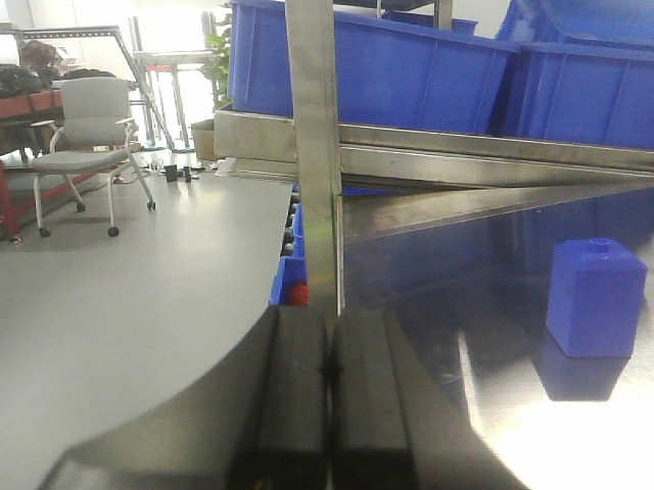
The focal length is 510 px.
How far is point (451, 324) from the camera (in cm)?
39.8
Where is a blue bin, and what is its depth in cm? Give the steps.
Location: (577, 94)
Edge pixels: (574, 141), (583, 46)
Apparent size = sqrt((583 - 574)**2 + (141 - 46)**2) = 95 px
Real size ~ 14.3 cm
Depth = focal length * real size / apparent size = 510 * 14.3 / 95 = 76.8 cm
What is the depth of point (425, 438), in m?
0.070
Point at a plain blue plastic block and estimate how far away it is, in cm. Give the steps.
Location: (598, 276)
Edge pixels: (588, 357), (603, 239)
Apparent size = sqrt((603 - 588)**2 + (357 - 239)**2) = 119 px
Real size ~ 8.1 cm
Depth = focal length * real size / apparent size = 510 * 8.1 / 119 = 34.7 cm
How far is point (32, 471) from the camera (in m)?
1.212
